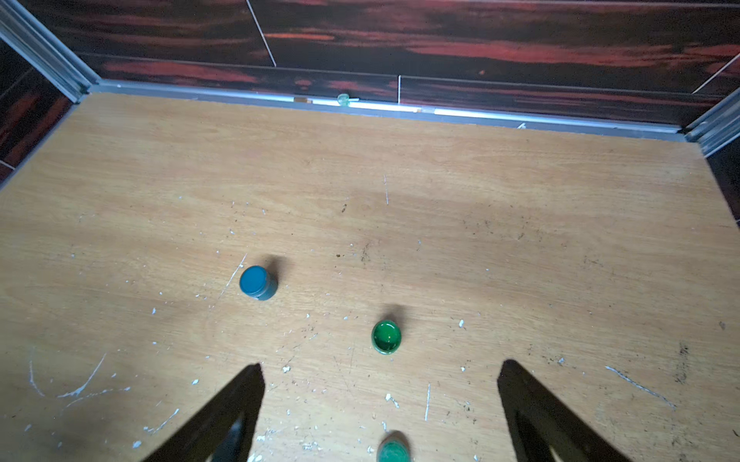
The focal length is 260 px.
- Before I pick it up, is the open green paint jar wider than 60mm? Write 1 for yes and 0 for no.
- 0
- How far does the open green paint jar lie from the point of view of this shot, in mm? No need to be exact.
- ~285mm
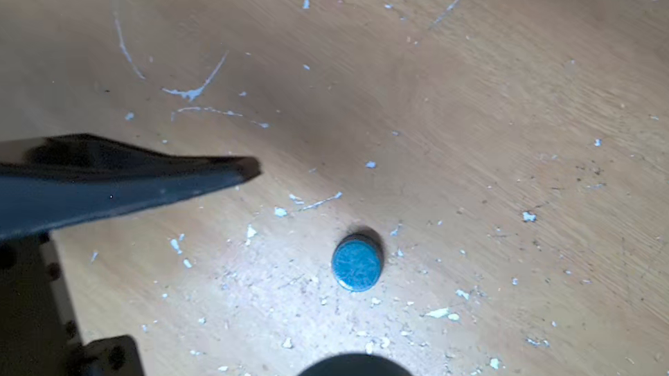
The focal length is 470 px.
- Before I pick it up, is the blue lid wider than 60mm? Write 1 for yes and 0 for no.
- 0
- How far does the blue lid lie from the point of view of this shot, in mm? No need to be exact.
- ~300mm
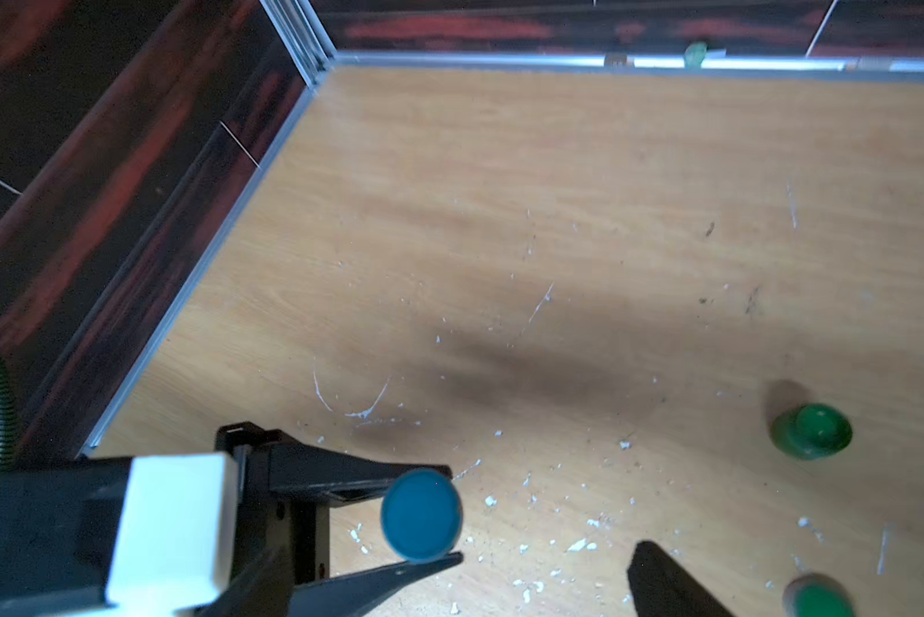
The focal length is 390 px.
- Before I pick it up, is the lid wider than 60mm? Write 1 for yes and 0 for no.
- 0
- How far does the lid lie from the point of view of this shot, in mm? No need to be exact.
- ~152mm
